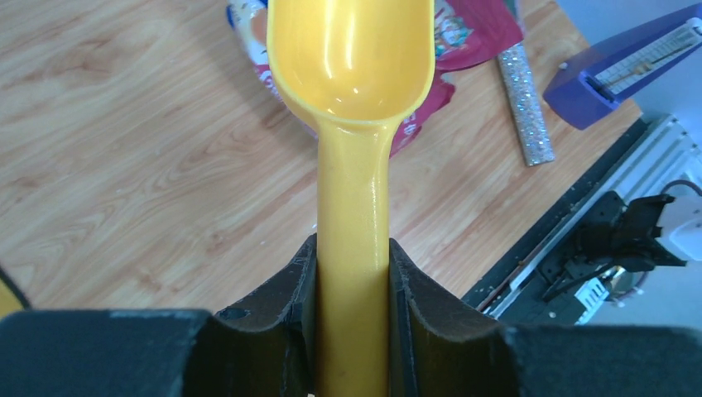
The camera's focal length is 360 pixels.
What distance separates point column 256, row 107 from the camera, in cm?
48.7 cm

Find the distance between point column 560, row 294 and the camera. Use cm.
54.2 cm

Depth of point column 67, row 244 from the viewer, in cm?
41.5 cm

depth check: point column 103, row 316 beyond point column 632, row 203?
no

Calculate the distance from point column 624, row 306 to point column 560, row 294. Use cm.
12.3 cm

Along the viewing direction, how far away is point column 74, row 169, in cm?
42.8 cm

